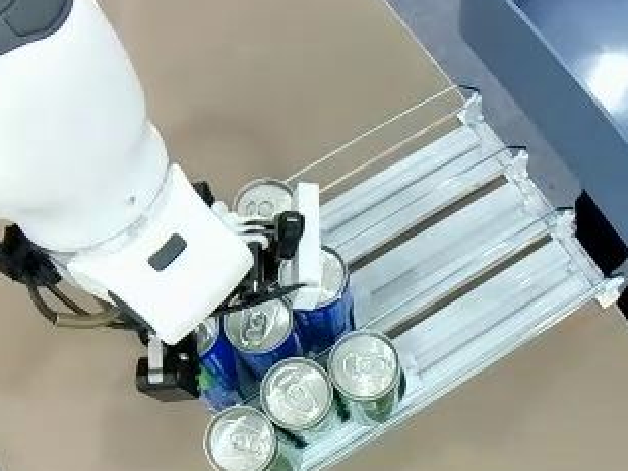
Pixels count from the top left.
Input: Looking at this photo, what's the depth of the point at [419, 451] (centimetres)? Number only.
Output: 61.8
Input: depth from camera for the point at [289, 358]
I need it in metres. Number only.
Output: 0.517
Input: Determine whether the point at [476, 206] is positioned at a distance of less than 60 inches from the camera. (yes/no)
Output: Yes.
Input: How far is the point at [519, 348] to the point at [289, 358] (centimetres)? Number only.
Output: 24.1
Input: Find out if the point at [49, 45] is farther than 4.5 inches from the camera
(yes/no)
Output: Yes.
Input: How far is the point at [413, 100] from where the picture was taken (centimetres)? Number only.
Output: 75.5
